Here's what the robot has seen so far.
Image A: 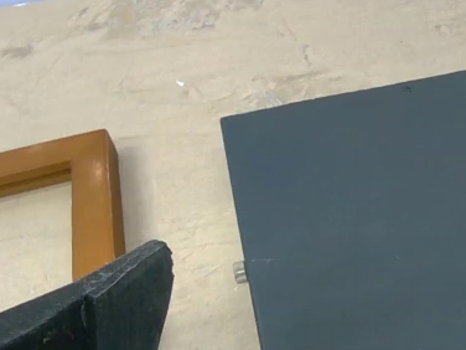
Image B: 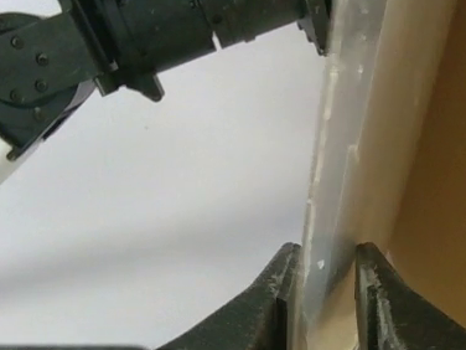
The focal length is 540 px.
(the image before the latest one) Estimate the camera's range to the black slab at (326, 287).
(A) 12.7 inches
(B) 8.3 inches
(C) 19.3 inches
B

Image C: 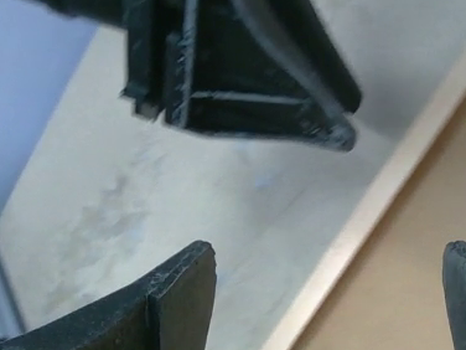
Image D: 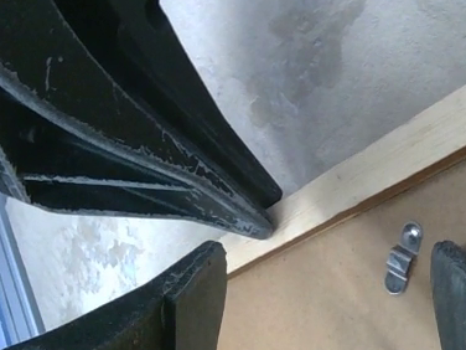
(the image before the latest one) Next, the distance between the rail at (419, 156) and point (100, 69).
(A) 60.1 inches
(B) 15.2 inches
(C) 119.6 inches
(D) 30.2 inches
B

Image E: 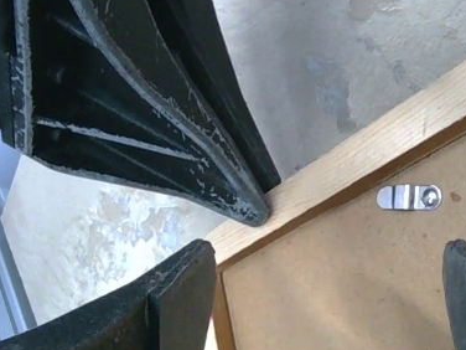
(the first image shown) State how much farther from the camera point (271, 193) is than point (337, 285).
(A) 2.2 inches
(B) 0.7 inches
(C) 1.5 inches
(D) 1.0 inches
C

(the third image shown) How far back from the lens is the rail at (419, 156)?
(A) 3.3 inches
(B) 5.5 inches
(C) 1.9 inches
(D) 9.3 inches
D

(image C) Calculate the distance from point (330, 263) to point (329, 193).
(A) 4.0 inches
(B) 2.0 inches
B

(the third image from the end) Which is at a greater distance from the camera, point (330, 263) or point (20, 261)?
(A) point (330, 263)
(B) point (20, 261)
B

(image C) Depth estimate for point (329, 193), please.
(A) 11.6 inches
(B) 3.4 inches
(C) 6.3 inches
A

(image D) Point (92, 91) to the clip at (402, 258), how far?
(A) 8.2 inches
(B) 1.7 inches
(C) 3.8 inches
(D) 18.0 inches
C

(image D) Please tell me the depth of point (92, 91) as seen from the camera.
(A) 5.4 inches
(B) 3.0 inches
A

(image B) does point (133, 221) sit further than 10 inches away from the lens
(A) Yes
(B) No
A

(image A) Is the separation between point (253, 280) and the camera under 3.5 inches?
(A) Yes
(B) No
B

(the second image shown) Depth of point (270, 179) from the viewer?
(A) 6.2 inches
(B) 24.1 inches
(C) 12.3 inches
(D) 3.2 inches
B

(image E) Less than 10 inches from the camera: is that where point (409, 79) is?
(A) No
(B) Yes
B

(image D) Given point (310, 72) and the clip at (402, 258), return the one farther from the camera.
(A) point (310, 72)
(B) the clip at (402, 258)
A

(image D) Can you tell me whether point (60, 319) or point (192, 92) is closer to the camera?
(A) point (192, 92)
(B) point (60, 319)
A

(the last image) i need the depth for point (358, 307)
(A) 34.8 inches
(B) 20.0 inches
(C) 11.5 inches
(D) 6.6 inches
D

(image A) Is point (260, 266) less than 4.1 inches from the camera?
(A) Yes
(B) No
B

